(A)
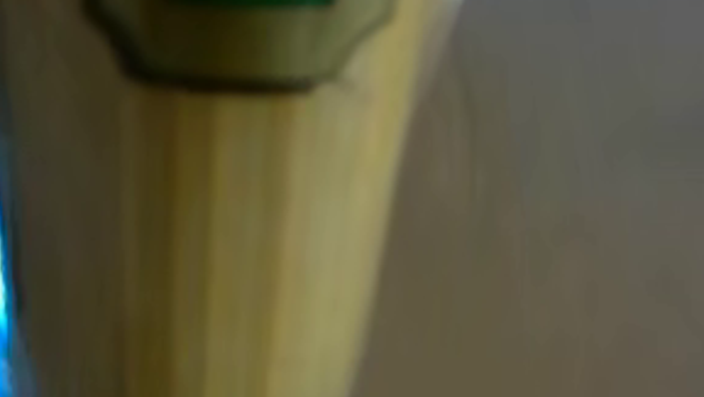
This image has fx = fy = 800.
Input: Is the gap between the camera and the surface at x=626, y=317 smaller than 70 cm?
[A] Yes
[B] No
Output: A
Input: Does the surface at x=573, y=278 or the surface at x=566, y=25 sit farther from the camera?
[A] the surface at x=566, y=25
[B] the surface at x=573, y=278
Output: B
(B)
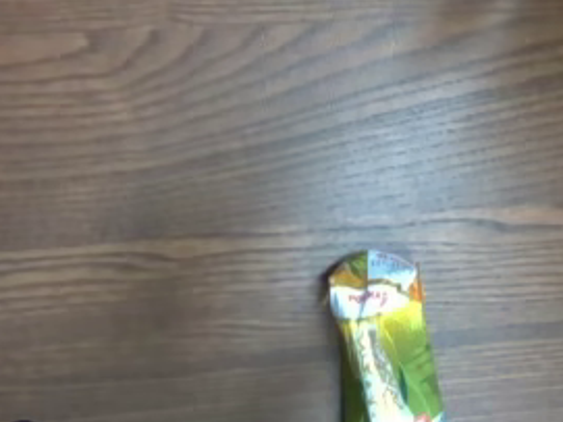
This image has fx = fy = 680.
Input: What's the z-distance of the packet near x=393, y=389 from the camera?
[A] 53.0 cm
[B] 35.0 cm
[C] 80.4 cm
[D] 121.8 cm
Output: B
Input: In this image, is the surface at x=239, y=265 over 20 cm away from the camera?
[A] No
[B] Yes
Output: B
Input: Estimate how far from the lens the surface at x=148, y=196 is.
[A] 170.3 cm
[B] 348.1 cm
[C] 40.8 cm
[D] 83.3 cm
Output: C
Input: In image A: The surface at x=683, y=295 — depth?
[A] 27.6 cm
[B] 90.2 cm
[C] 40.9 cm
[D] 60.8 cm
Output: A
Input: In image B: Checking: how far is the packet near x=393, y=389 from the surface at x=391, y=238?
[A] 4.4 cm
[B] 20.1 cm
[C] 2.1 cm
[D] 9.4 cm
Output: D
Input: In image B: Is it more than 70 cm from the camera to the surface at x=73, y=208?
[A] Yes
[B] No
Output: B
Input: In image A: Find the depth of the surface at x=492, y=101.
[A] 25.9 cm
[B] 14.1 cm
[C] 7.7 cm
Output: A
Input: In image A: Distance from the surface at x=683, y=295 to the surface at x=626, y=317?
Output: 1.9 cm.
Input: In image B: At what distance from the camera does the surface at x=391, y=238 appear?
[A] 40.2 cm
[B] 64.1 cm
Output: A
